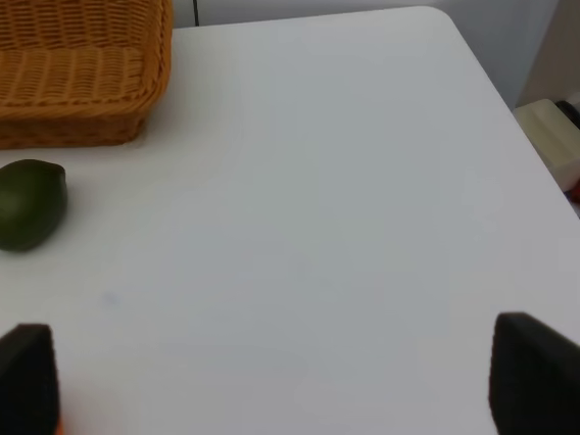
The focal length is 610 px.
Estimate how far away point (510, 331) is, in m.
0.110
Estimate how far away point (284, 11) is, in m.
0.703
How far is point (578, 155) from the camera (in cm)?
106.1
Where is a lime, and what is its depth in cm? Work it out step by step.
Position in the image: (19, 205)
Endpoints: (20, 160), (20, 251)
Span in the image = 251 − 160 = 91 px
Actual span ≈ 7.0 cm
Distance from the camera = focal length × actual span / span in the image = 610 × 7.0 / 91 = 46.9 cm
